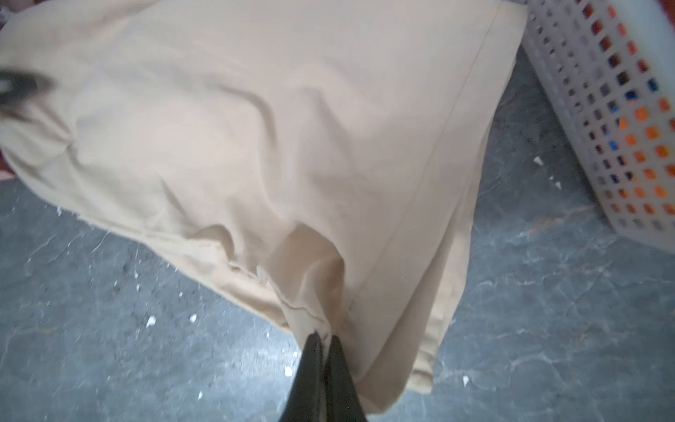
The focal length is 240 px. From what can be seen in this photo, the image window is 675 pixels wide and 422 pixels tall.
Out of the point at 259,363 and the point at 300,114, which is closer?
the point at 300,114

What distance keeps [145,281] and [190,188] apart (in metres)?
0.122

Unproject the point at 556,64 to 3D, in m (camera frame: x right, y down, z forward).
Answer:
(0.184, -0.108, 0.189)

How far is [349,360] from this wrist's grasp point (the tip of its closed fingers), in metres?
0.025

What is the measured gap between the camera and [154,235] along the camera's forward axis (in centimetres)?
22.3

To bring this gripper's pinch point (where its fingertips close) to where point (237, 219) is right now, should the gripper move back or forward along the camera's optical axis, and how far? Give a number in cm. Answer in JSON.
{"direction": "forward", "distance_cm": 11.6}

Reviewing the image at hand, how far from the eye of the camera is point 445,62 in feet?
0.593

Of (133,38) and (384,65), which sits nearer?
(384,65)

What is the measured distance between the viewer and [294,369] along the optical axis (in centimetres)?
22.5

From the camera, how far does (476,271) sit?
0.677 ft

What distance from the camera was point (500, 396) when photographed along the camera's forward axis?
198 mm

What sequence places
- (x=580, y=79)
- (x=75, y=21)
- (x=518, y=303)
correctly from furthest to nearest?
(x=75, y=21)
(x=518, y=303)
(x=580, y=79)

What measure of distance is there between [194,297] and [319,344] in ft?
0.700

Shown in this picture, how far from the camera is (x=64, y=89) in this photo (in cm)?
23.7

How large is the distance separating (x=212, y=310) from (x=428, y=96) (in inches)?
10.69

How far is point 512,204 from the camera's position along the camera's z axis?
20.5 centimetres

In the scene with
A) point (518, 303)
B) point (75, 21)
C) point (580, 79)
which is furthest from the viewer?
point (75, 21)

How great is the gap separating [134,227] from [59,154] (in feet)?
0.358

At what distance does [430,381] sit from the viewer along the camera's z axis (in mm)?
204

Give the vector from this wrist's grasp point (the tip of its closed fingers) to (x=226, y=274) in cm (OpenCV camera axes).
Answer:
(-9.1, 0.5, 12.4)

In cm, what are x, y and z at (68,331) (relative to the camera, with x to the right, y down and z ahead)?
(-29.4, 13.0, 26.9)

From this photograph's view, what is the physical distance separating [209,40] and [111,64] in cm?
10.0

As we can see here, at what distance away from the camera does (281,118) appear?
0.665 feet

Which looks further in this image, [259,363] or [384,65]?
[259,363]

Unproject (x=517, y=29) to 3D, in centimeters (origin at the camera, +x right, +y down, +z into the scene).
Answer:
(13.9, -12.3, 17.1)

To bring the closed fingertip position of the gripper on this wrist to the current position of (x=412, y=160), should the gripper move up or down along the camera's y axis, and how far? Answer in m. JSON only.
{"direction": "up", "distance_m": 0.086}

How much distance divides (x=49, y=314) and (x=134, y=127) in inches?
9.52
